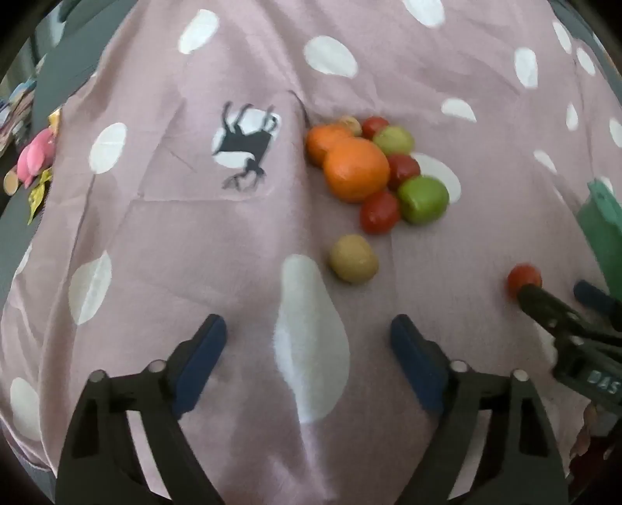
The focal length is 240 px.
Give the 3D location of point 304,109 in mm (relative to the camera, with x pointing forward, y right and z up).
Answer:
(190, -6, 133)

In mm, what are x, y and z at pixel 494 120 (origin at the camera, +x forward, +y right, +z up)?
(240, 278, 204)

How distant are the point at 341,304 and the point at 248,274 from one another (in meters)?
0.05

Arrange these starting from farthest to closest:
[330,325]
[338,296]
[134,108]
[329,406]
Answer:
[134,108]
[338,296]
[330,325]
[329,406]

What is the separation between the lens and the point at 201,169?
0.589ft

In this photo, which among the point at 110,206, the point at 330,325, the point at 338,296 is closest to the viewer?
the point at 330,325

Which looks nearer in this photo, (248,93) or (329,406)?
(329,406)

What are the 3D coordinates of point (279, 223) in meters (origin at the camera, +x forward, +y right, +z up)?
(0.121, -0.017, 0.016)

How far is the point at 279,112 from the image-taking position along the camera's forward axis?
0.620ft

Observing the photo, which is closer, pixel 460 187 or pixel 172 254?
pixel 172 254

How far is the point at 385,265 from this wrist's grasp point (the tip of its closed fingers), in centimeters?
5.2

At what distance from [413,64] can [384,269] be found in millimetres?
278

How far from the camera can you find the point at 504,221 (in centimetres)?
15.9

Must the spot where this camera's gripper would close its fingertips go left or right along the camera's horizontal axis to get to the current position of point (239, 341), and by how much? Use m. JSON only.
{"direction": "left", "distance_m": 0.036}

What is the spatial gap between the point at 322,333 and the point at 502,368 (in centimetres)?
11.2

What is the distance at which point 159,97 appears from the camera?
186 millimetres

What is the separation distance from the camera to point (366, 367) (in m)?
0.10

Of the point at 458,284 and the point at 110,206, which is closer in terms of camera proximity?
the point at 458,284

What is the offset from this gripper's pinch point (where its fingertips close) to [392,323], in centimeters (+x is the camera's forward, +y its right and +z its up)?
(-2.3, 3.9, 0.2)

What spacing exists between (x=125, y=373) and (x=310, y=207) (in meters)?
0.15

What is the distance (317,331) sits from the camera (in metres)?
0.09

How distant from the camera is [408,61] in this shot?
0.21 m

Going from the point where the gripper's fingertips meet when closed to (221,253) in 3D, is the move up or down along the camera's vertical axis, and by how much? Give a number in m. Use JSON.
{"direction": "up", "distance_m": 0.036}

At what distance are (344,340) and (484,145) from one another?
0.27m

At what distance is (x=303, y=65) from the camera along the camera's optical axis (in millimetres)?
189

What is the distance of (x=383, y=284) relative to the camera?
0.423 ft

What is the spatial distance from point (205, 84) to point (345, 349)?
0.27 m
